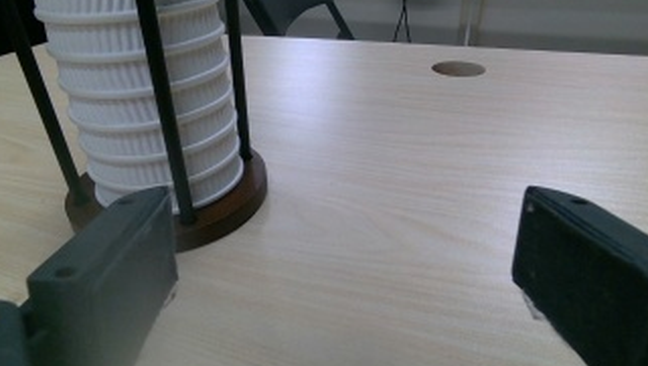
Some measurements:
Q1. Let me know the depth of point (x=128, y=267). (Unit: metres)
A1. 0.076 meters

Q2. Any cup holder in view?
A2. yes

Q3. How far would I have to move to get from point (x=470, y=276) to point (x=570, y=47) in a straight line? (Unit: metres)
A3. 1.556 meters

